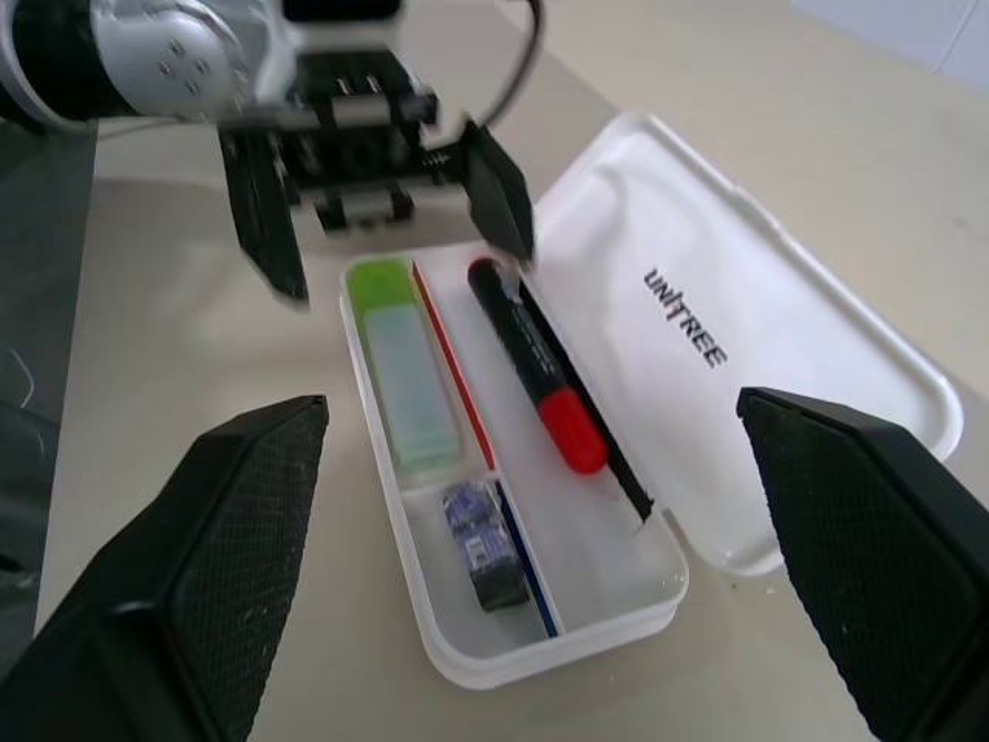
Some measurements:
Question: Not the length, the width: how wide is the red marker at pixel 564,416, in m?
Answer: 0.015 metres

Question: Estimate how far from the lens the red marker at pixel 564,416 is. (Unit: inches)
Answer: 8.9 inches

